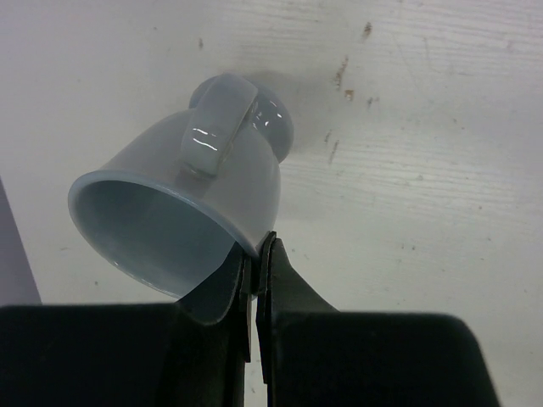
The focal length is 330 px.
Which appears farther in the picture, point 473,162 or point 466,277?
point 466,277

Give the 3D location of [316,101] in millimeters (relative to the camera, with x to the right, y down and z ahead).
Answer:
(27, -71, 223)

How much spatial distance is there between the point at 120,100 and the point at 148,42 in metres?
0.051

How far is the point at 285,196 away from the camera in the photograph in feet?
0.856

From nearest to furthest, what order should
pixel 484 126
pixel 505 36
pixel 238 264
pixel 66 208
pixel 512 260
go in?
pixel 238 264
pixel 505 36
pixel 484 126
pixel 512 260
pixel 66 208

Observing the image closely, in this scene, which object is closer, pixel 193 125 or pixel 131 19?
pixel 193 125

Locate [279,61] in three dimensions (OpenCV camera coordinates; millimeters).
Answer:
(2, -95, 216)

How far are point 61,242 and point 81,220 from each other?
245mm

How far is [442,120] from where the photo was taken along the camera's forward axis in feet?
0.698

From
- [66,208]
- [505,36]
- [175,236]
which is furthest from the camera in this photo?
[66,208]

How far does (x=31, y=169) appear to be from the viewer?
0.990 ft

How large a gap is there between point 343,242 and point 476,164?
0.110 m

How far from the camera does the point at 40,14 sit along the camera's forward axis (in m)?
0.235

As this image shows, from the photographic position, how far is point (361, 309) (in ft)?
0.974

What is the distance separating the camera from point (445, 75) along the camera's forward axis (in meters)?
0.200

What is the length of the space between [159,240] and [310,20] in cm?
15.8

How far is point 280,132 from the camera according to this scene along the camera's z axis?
0.664ft

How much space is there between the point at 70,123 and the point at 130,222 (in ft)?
0.556

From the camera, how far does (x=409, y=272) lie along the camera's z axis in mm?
269

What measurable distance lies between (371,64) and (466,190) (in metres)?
0.109

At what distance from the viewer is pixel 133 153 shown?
12.4cm

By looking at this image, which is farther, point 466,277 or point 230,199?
point 466,277

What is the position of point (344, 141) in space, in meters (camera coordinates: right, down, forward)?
(0.047, -0.046, 0.232)
